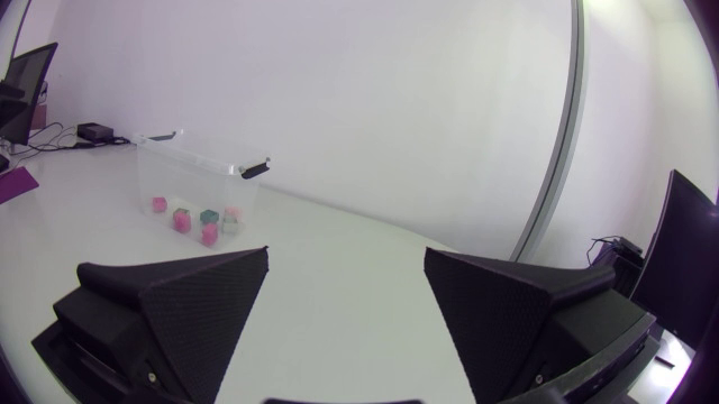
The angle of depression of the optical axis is 18°.
